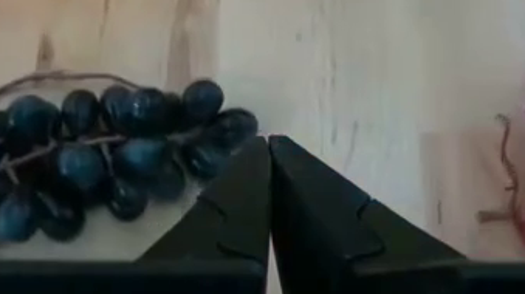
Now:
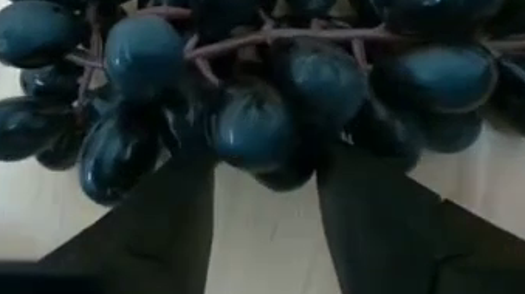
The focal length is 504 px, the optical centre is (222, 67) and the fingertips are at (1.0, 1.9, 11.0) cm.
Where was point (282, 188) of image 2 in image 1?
[63, 239]
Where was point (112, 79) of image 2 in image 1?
out of view
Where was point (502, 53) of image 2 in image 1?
[186, 139]
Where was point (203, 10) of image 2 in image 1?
[8, 138]
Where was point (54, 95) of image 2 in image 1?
out of view
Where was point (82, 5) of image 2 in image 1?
out of view
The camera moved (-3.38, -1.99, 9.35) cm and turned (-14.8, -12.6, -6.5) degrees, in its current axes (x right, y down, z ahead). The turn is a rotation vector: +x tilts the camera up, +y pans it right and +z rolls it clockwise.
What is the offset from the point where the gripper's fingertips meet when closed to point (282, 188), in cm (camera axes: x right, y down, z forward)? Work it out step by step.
Same point in image 1: (63, 239)
Lens distortion: small
Corrected for the turn = (63, 239) rotated by (14.8, 12.6, 6.5) degrees = (174, 87)
Parallax in x = 174 - 282 = -108 px
Pixels from centre = 174 - 222 = -48 px
Depth = (focal length · move right - pixels from centre · move ahead) / parallax = (504 · (-3.38) - (-48) · 9.35) / (-108) = (-1703.52 - (-448.8)) / (-108) = -1254.72 / (-108) = 11.6 cm
Right of the camera = (x - centre x) · depth / focal length = (282 - 222) · 11.6 / 504 = 1.4 cm
Down from the camera = (y - centre y) · depth / focal length = (188 - 67) · 11.6 / 504 = 2.8 cm
Offset = (right, down, depth) - fingertips = (1.4, 2.8, 11.6) - (1.0, 1.9, 11.0) = (0.4, 0.9, 0.6) cm
Between the fingers? maybe
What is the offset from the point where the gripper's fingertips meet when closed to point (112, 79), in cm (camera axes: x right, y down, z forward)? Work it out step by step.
Same point in image 1: out of view, so can't triangulate
Estimated depth ≈ 10.3 cm
Right of the camera = (x - centre x) · depth / focal length = (112 - 222) · 10.3 / 504 = -2.2 cm
Down from the camera = (y - centre y) · depth / focal length = (79 - 67) · 10.3 / 504 = 0.2 cm
Offset = (right, down, depth) - fingertips = (-2.2, 0.2, 10.3) - (1.0, 1.9, 11.0) = (-3.2, -1.7, -0.7) cm
Between the fingers? maybe
